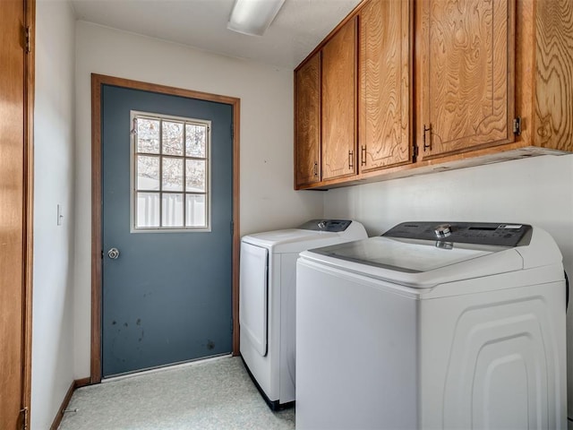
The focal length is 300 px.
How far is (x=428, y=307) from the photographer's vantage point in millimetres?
798

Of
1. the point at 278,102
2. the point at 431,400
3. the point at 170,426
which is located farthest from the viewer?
the point at 278,102

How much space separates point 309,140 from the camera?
2.48 m

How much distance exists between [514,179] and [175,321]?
92.3 inches

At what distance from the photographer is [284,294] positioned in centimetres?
185

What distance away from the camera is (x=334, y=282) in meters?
1.14

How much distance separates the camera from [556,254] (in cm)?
107

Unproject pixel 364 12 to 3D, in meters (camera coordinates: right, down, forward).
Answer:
(0.48, -1.22, 1.80)

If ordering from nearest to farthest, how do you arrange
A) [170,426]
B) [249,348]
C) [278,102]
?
[170,426], [249,348], [278,102]

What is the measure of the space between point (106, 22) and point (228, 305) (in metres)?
2.27

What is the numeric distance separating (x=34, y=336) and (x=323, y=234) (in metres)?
1.59

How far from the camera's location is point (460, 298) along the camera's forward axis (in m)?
0.84

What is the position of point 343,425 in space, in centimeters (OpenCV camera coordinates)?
(21, 77, 109)

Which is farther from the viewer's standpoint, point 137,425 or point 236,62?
point 236,62

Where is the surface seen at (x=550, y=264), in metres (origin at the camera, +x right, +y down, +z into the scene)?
(0.93, 0.17, 1.04)

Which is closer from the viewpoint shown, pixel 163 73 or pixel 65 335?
pixel 65 335

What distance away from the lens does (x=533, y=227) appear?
112 cm

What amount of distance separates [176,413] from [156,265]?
3.24 ft

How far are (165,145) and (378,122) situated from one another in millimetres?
1574

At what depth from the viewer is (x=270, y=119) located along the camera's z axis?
2648mm

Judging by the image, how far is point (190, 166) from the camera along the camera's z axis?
2369 millimetres

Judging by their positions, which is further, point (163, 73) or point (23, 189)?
point (163, 73)

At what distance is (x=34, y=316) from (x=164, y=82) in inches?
69.4
